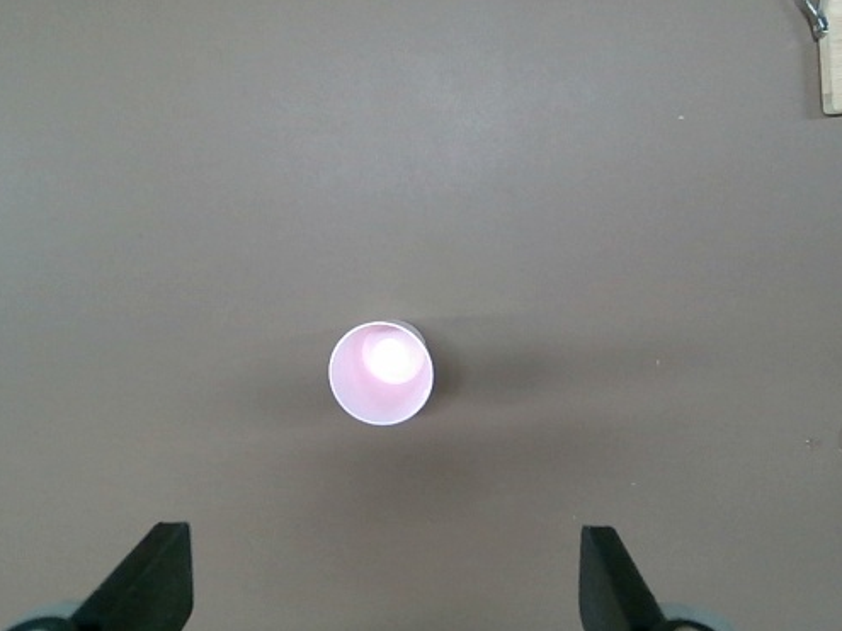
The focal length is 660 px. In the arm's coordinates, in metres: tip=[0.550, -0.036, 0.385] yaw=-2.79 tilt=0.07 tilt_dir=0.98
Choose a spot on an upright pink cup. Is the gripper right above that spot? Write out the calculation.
Upright pink cup: pixel (380, 375)
Going straight down, the gripper lands at: (445, 304)
Gap right in the image ≈ -0.056 m
Gap up in the image ≈ -0.059 m
Image right, in the arm's axes = (cos(yaw), sin(yaw)) = (cos(-2.79), sin(-2.79)) = (-0.939, -0.344)
Image up, in the arm's axes = (-sin(yaw), cos(yaw)) = (0.344, -0.939)
Move = gap right × image right + gap up × image up = -0.056 × (-0.939, -0.344) + (-0.059) × (0.344, -0.939) = (0.032, 0.075) m
New position = tip + move = (0.550, -0.036) + (0.032, 0.075) = (0.582, 0.039) m
Length of the move = √(0.032² + 0.075²) = 0.082 m
Lined up (within 0.02 m)? 0.082 ≥ 0.02, so no
